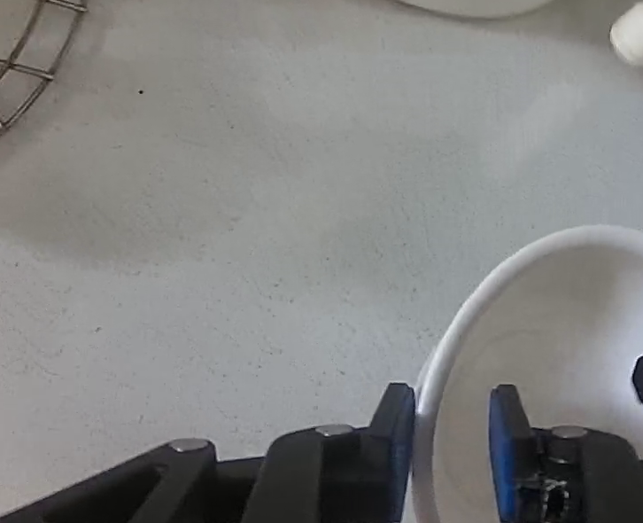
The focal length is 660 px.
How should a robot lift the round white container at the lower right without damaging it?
Grip its rim gently but firmly and lift it slowly while keeping it level.

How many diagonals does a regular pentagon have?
Five

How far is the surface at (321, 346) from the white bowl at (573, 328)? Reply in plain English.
Just about 0.087m.

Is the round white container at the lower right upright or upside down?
Upright

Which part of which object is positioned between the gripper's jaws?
The rim of the white bowl

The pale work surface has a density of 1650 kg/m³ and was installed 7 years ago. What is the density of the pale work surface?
The pale work surface has a density of 1650 kg/m³.

